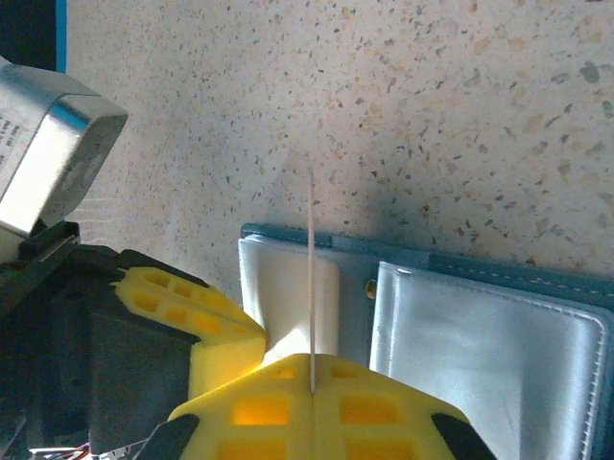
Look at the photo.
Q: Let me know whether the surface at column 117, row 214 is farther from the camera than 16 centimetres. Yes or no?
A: yes
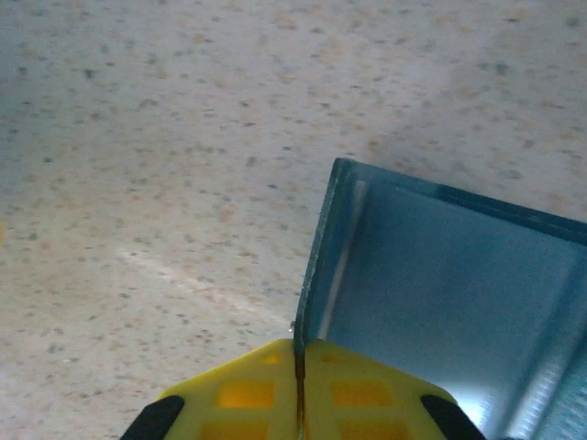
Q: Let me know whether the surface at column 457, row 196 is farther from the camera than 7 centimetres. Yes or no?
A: yes
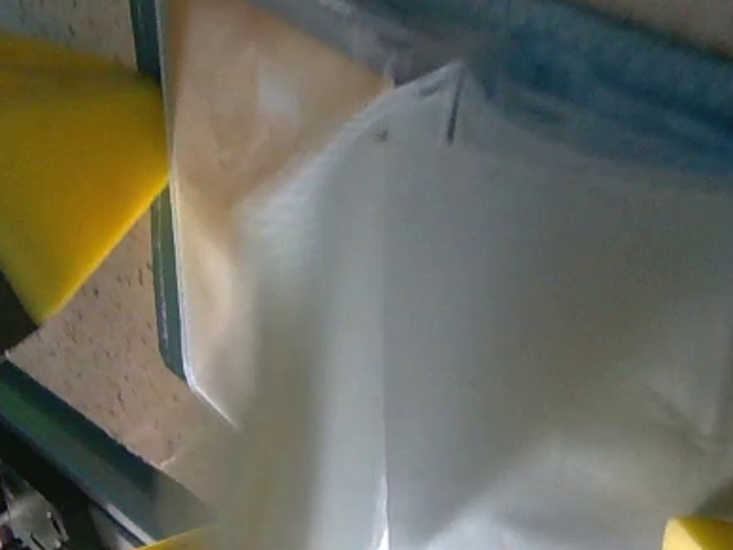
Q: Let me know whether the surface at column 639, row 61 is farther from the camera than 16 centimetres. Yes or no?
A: no
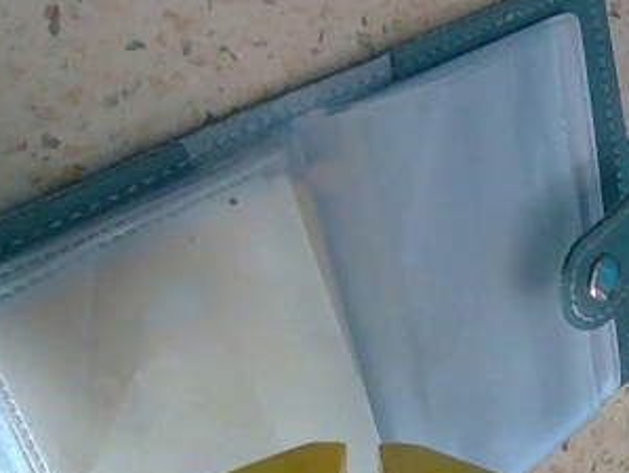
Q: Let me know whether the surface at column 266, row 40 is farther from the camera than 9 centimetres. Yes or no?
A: yes
